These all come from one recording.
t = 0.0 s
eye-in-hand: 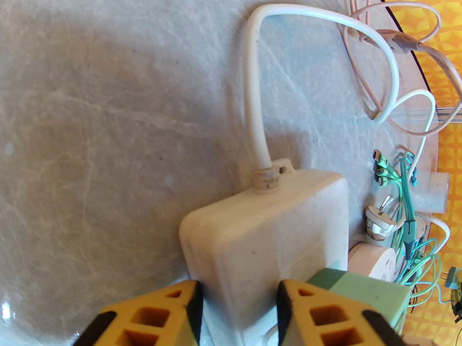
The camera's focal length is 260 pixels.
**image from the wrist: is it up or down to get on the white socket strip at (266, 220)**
Up.

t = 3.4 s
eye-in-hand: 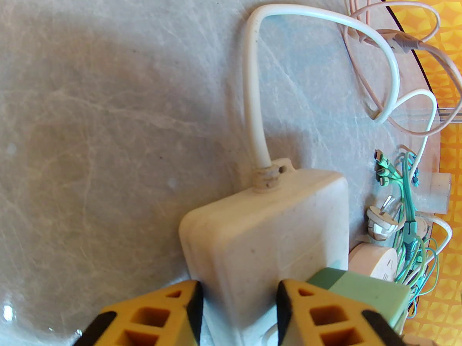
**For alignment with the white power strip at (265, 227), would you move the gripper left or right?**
Right.

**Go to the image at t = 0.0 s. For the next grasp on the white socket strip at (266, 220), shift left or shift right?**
Right.

